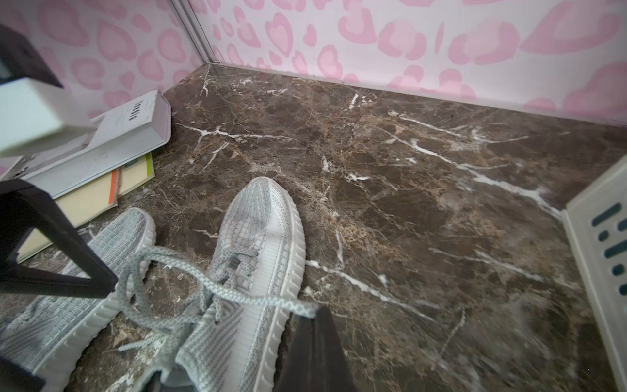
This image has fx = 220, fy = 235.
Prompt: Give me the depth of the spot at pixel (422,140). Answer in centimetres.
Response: 28.7 cm, roughly.

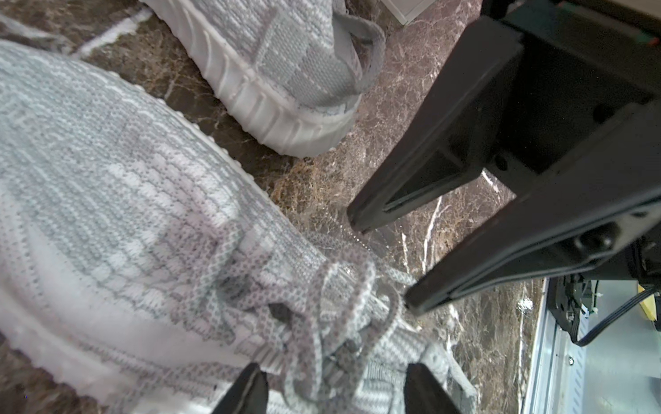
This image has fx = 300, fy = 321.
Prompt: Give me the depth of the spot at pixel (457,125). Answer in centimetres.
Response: 10.2 cm, roughly.

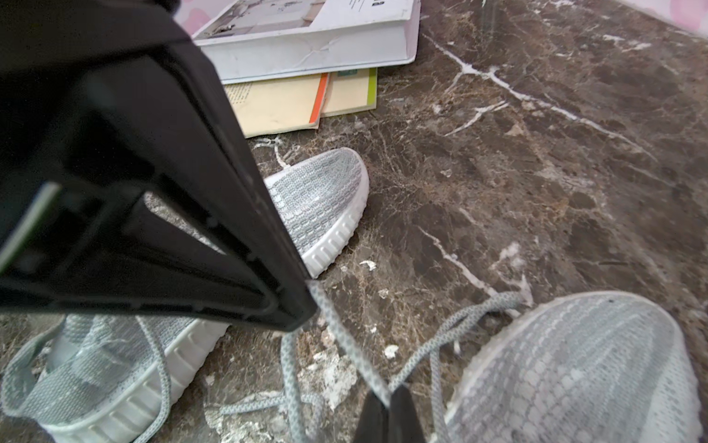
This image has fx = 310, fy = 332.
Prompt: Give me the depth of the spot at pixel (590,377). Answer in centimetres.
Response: 13.2 cm, roughly.

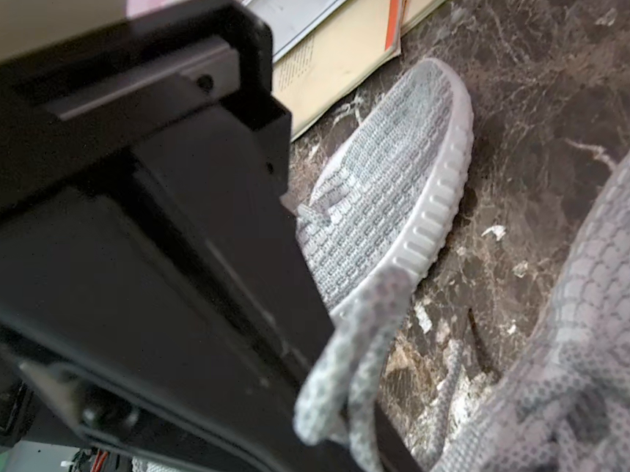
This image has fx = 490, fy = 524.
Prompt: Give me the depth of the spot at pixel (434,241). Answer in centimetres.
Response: 22.7 cm, roughly.

